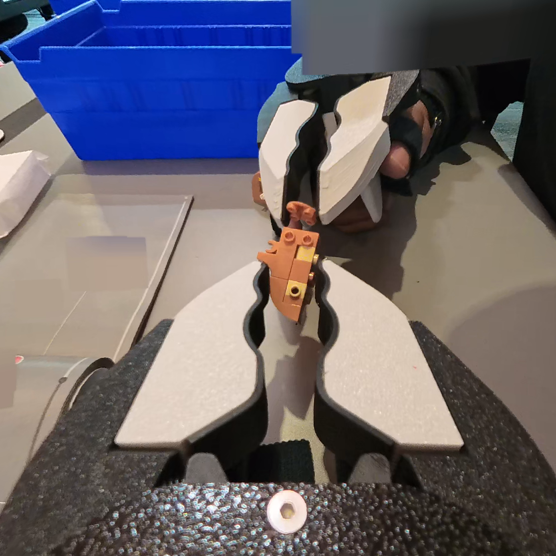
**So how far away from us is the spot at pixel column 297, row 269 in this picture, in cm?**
13.4

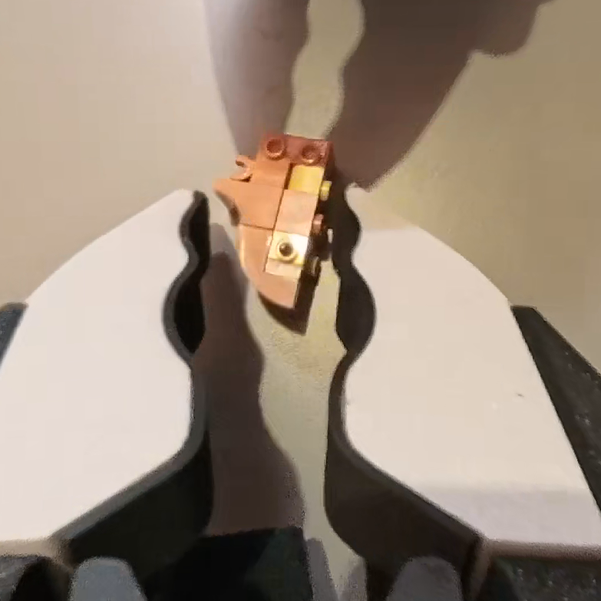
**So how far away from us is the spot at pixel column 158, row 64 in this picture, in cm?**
16.2

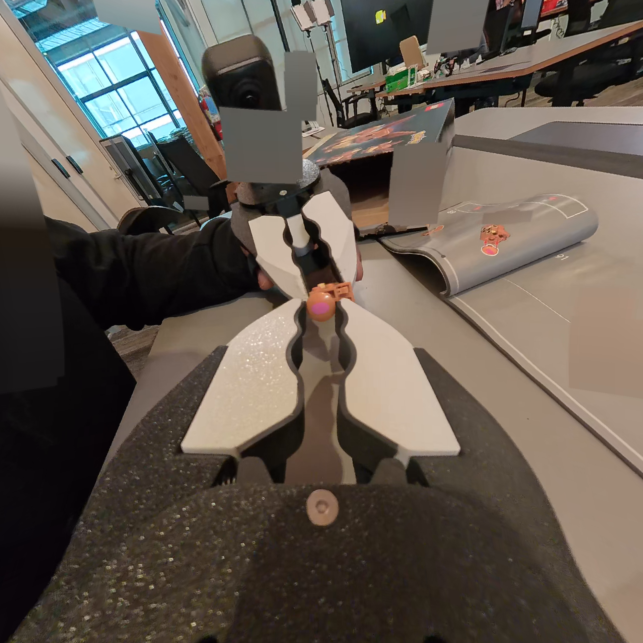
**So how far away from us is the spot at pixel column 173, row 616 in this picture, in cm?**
3.8

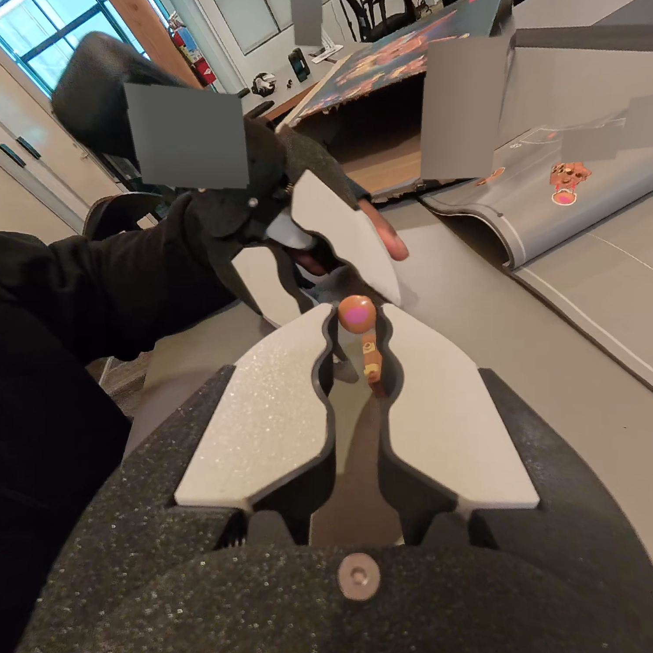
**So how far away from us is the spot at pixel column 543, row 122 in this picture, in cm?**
31.6

